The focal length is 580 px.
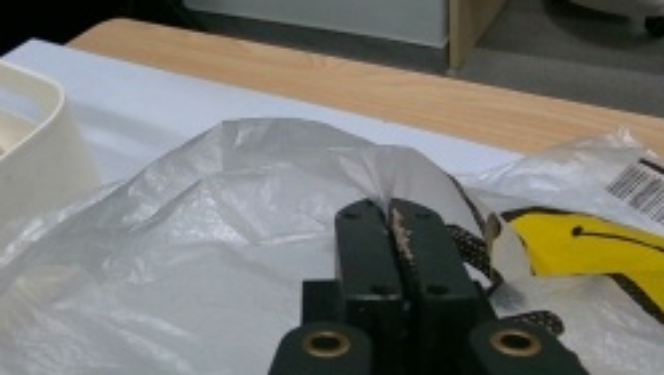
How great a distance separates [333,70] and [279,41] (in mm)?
1284

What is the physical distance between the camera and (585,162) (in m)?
0.329

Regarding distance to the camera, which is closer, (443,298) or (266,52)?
(443,298)

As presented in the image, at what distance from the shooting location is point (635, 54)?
59.22 inches

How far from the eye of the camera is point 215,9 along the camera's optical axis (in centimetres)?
185.3

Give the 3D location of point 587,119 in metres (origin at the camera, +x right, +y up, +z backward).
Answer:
(0.181, 0.048, -0.416)

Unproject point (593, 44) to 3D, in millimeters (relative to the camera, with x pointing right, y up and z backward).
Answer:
(697, 382, -1567)

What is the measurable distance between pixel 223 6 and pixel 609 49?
112.3 cm

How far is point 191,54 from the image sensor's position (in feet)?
1.828

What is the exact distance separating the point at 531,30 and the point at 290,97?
1.368 metres

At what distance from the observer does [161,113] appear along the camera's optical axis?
0.461m

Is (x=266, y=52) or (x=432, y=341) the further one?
(x=266, y=52)

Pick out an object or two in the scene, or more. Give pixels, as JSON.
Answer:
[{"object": "film", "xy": [164, 271]}]

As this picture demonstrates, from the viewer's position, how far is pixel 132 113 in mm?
466

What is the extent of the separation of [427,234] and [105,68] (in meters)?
0.497

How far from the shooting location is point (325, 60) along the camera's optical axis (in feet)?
1.709

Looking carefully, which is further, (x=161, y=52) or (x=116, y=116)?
(x=161, y=52)

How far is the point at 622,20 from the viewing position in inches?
64.49
